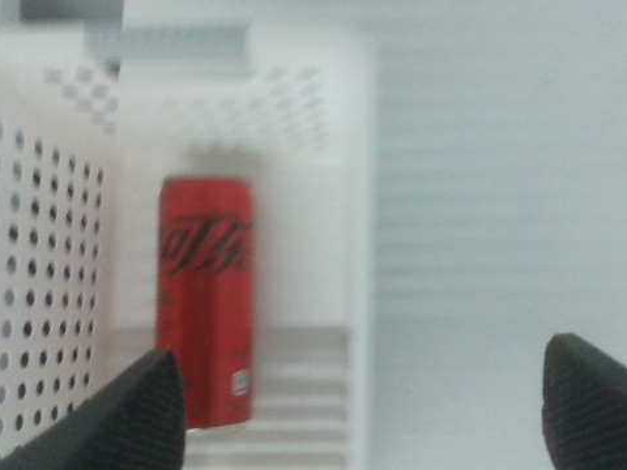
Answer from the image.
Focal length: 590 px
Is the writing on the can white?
No, the large writing on the can is black.
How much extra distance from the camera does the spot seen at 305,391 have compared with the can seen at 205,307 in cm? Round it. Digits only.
6
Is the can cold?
I can't tell its temperature from a photo.
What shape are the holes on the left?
They look round or oval.
